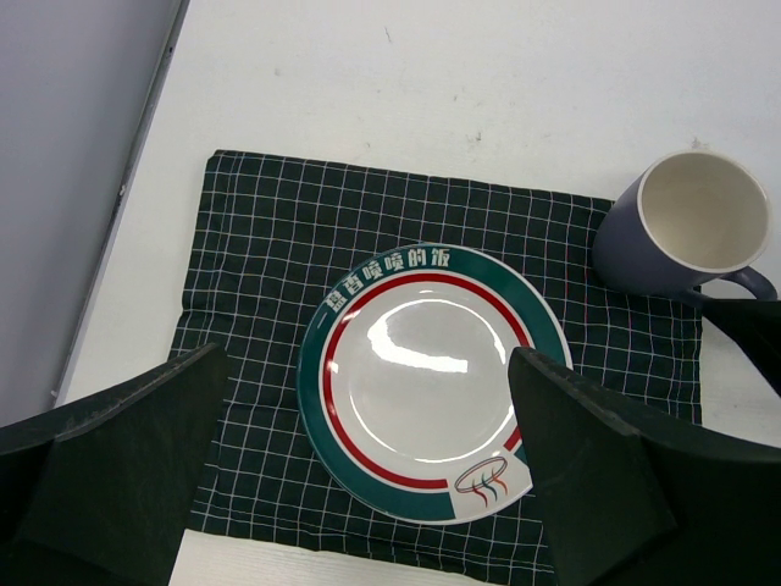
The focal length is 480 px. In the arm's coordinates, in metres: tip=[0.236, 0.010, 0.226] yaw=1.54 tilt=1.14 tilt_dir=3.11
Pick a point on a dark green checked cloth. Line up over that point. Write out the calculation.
Dark green checked cloth: pixel (286, 225)
Spot straight below the gripper: (377, 396)
Offset right in the image: about -0.074 m
Offset up in the image: about 0.133 m
Image right, in the arm's axes = (cos(yaw), sin(yaw)) = (cos(1.54), sin(1.54)) = (0.031, 1.000)
Image up, in the arm's axes = (-sin(yaw), cos(yaw)) = (-1.000, 0.031)
Move = offset right * image right + offset up * image up = -0.074 * (0.031, 1.000) + 0.133 * (-1.000, 0.031) = (-0.135, -0.070) m
Target = tip + move = (0.236, 0.010) + (-0.135, -0.070) = (0.101, -0.060) m
Distance to move = sqrt((-0.135)^2 + (-0.070)^2) = 0.152 m
Lined up before the move (within 0.02 m)? 0.152 >= 0.02, so no
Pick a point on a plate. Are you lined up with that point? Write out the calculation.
Plate: pixel (408, 414)
Spot straight below the gripper: (377, 396)
Offset right in the image: about 0.022 m
Offset up in the image: about -0.013 m
Image right, in the arm's axes = (cos(yaw), sin(yaw)) = (cos(1.54), sin(1.54)) = (0.031, 1.000)
Image up, in the arm's axes = (-sin(yaw), cos(yaw)) = (-1.000, 0.031)
Move = offset right * image right + offset up * image up = 0.022 * (0.031, 1.000) + (-0.013) * (-1.000, 0.031) = (0.014, 0.022) m
Target = tip + move = (0.236, 0.010) + (0.014, 0.022) = (0.250, 0.032) m
Distance to move = sqrt(0.014^2 + 0.022^2) = 0.026 m
Lined up (within 0.02 m)? 0.026 >= 0.02, so no
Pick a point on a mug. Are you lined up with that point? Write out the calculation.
Mug: pixel (690, 225)
Spot straight below the gripper: (377, 396)
Offset right in the image: about 0.214 m
Offset up in the image: about 0.112 m
Image right, in the arm's axes = (cos(yaw), sin(yaw)) = (cos(1.54), sin(1.54)) = (0.031, 1.000)
Image up, in the arm's axes = (-sin(yaw), cos(yaw)) = (-1.000, 0.031)
Move = offset right * image right + offset up * image up = 0.214 * (0.031, 1.000) + 0.112 * (-1.000, 0.031) = (-0.105, 0.217) m
Target = tip + move = (0.236, 0.010) + (-0.105, 0.217) = (0.131, 0.227) m
Distance to move = sqrt((-0.105)^2 + 0.217^2) = 0.241 m
Lined up (within 0.02 m)? 0.241 >= 0.02, so no
